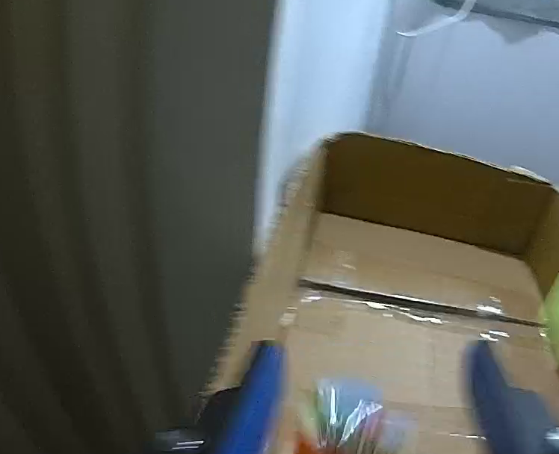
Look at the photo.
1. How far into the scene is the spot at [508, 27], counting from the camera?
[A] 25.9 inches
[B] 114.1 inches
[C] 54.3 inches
A
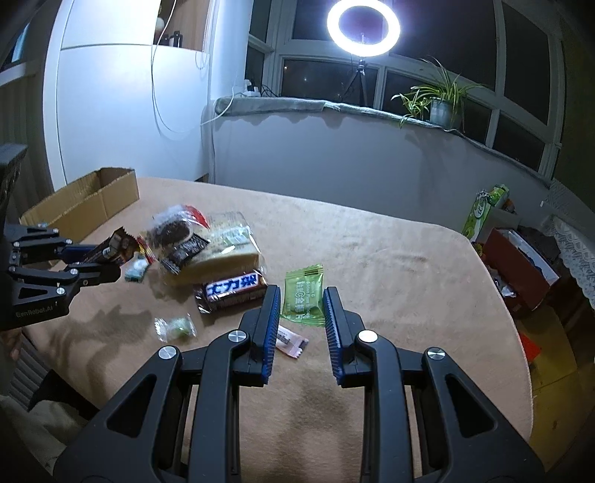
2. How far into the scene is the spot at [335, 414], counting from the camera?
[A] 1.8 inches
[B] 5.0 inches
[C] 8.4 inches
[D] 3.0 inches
B
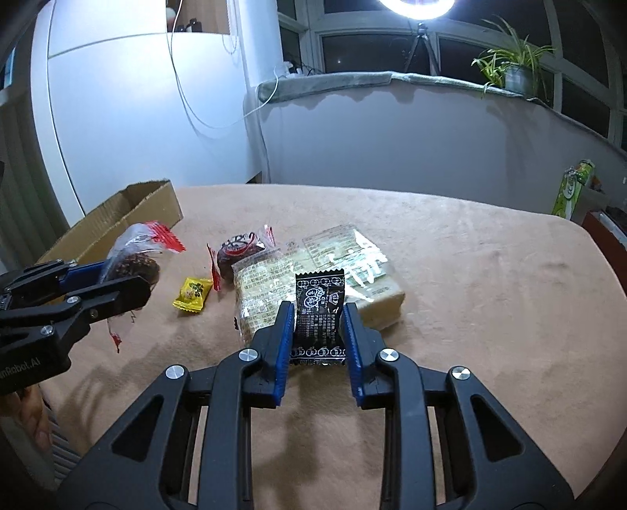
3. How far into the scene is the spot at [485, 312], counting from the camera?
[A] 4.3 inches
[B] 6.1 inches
B
